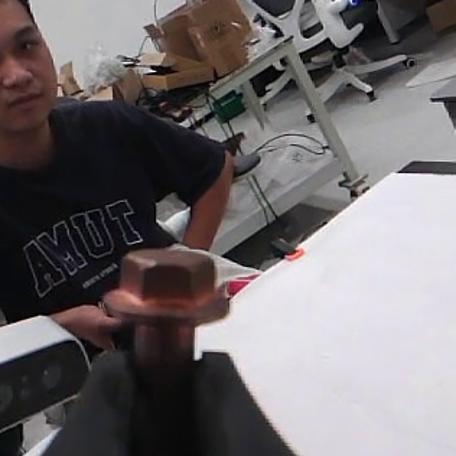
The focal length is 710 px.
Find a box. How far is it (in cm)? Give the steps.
Position in the image: (189, 72)
Endpoints: (150, 72), (214, 72)
Span in the image = 214 − 150 = 64 px
Real span ≈ 20.3 cm
Depth = focal length × real span / span in the image = 710 × 20.3 / 64 = 225.2 cm
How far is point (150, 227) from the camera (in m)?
1.30
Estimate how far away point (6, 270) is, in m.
1.14
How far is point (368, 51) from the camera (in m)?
3.66
